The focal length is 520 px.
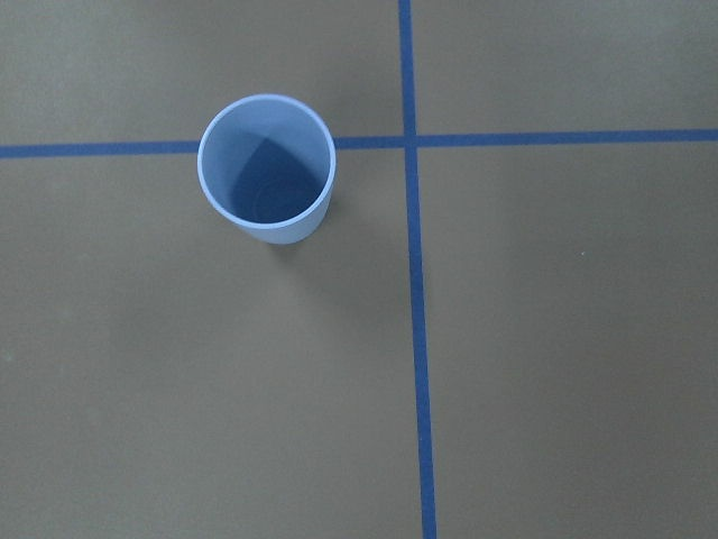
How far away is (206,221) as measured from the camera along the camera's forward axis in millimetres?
404

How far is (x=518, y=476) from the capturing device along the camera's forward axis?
15.30 inches

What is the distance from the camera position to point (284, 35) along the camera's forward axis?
0.424 m

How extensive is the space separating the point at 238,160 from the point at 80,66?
0.180 metres

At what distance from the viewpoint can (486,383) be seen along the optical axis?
0.396 meters

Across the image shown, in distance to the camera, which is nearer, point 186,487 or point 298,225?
point 298,225

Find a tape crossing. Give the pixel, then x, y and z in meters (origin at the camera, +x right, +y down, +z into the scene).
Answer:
(406, 143), at (0.038, -0.103, 0.417)

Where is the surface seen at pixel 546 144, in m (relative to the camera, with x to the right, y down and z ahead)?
(0.151, -0.103, 0.420)

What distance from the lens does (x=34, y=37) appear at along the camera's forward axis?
0.417 metres

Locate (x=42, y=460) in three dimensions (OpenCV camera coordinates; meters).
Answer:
(-0.231, 0.137, 0.379)

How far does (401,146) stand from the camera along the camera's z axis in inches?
16.39

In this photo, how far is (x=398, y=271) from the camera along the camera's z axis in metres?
0.405

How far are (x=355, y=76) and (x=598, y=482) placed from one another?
0.365m

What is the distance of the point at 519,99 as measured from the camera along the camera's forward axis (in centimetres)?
42.4

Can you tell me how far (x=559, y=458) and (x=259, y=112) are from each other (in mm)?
325

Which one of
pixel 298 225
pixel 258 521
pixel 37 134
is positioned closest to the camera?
pixel 298 225

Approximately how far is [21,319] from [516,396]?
37.7cm

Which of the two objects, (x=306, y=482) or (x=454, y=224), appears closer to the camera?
(x=306, y=482)
